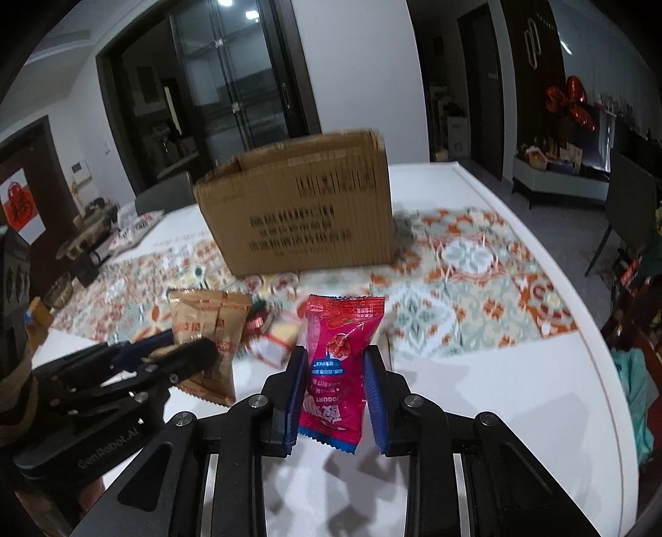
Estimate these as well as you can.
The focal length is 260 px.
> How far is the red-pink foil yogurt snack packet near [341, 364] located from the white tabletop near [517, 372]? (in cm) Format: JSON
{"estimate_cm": 18.8}
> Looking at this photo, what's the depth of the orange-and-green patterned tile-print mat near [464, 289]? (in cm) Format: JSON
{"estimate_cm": 26.8}
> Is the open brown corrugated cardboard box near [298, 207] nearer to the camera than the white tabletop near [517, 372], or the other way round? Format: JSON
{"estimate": "white tabletop"}
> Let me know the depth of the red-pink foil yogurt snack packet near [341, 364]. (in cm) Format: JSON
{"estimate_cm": 10.4}
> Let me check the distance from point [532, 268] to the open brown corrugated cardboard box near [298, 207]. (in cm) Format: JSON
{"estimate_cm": 31.3}
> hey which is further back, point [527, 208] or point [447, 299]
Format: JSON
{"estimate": "point [527, 208]"}
